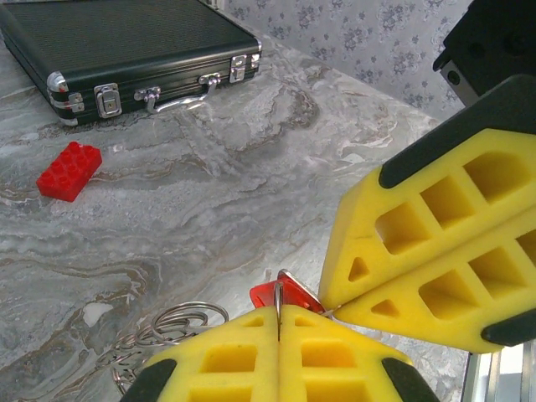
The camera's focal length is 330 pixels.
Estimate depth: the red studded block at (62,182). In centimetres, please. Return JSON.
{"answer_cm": 31.2}
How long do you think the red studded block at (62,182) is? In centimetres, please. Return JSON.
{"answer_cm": 6.4}
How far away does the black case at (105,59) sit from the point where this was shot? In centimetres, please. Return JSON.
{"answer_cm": 38.0}
